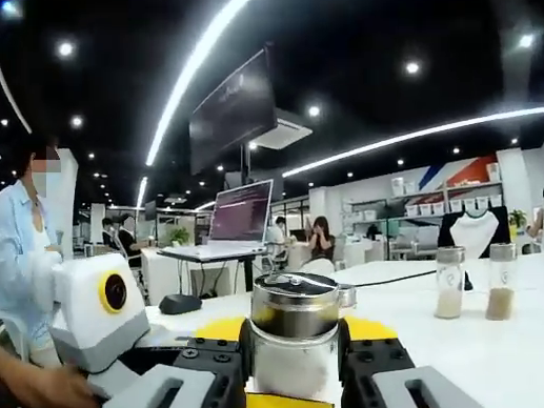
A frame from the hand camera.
In camera coordinates, point (131, 140) has a depth of 3.59 meters.
Point (435, 107) is farther from the camera than point (233, 202) by 1.80 meters.
The estimated distance from point (233, 202) to point (435, 107) is 3.72 meters.
The depth of point (311, 163) is 4.81 meters.
Point (401, 305) is at a depth of 0.36 meters.
